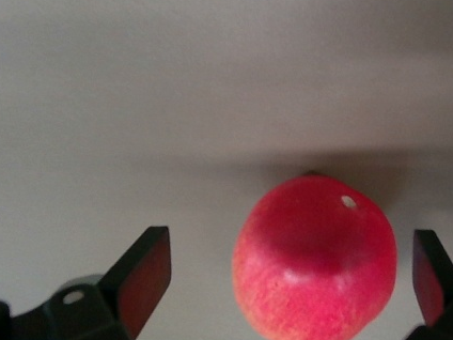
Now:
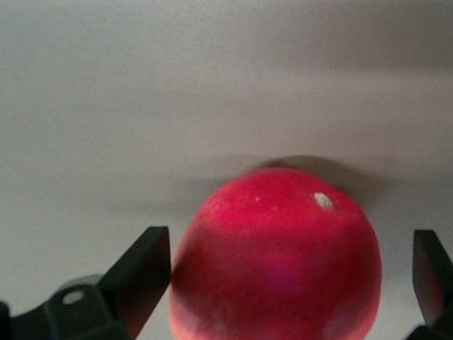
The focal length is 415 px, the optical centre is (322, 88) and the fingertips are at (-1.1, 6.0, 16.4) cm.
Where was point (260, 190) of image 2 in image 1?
[293, 198]
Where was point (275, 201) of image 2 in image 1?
[306, 208]
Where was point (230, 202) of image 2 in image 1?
[269, 210]
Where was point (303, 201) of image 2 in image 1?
[331, 205]
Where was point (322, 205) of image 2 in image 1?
[347, 206]
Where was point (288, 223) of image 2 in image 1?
[317, 228]
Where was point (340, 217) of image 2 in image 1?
[363, 216]
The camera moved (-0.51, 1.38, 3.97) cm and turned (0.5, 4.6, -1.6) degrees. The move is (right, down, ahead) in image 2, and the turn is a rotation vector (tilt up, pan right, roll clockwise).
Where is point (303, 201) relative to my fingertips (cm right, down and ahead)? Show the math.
In image 1: (331, 205)
Lens distortion: small
Without the rotation = (331, 205) rotated by (-0.5, -4.6, 1.6) degrees = (294, 209)
Shift in x = 294 - 303 = -9 px, too small to triangulate
Depth ≈ 14.8 cm
Right of the camera = (x - centre x) · depth / focal length = (303 - 322) · 14.8 / 415 = -0.7 cm
Down from the camera = (y - centre y) · depth / focal length = (201 - 88) · 14.8 / 415 = 4.0 cm
Offset = (right, down, depth) - fingertips = (-0.7, 4.0, 14.8) - (-1.1, 6.0, 16.4) = (0.4, -2.0, -1.6) cm
Between the fingers? no
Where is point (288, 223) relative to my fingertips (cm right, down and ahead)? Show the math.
In image 1: (317, 228)
Lens distortion: small
Without the rotation = (317, 228) rotated by (-0.5, -4.6, 1.6) degrees = (280, 232)
Shift in y = 232 - 223 = 9 px, too small to triangulate
Depth ≈ 14.1 cm
Right of the camera = (x - centre x) · depth / focal length = (288 - 322) · 14.1 / 415 = -1.2 cm
Down from the camera = (y - centre y) · depth / focal length = (223 - 88) · 14.1 / 415 = 4.6 cm
Offset = (right, down, depth) - fingertips = (-1.2, 4.6, 14.1) - (-1.1, 6.0, 16.4) = (-0.1, -1.4, -2.3) cm
Between the fingers? maybe
